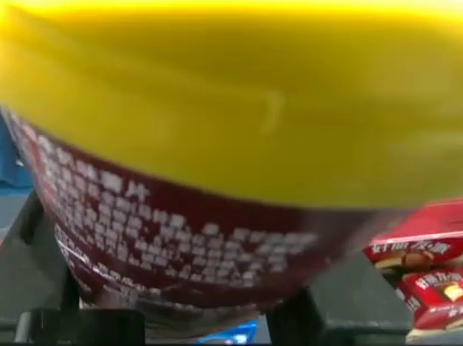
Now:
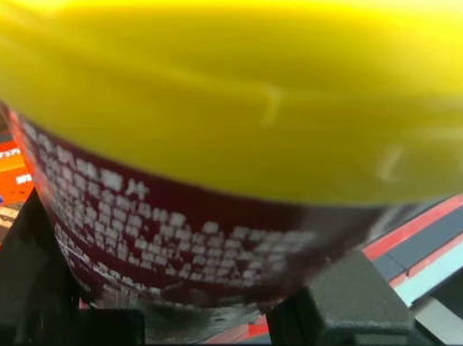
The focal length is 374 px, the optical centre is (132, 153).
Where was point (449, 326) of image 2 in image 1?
out of view
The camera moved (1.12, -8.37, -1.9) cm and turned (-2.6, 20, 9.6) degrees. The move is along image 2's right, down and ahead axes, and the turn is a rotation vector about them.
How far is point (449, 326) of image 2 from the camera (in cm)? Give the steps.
Same point in image 1: out of view, so can't triangulate
Depth ≈ 46.1 cm
